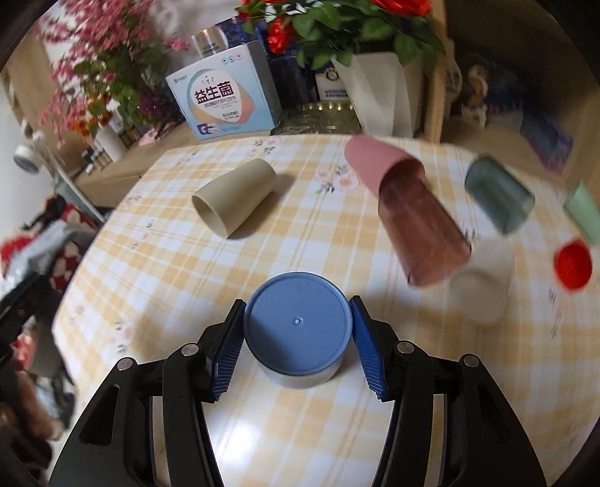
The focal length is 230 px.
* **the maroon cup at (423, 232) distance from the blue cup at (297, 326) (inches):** 5.3
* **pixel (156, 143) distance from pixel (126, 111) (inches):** 10.4
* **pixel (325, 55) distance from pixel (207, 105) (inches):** 14.6
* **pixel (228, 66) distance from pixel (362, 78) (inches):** 12.1
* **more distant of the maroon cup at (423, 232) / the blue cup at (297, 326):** maroon cup
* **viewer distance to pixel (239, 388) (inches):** 7.3
